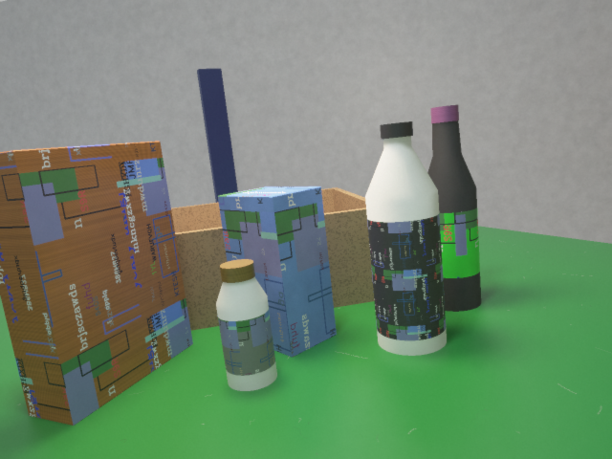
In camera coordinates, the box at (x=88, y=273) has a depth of 16 in.
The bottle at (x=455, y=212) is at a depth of 20 in.
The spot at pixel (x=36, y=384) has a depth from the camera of 16 in.
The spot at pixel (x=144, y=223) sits 18 in from the camera.
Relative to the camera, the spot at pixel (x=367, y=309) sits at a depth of 23 in.
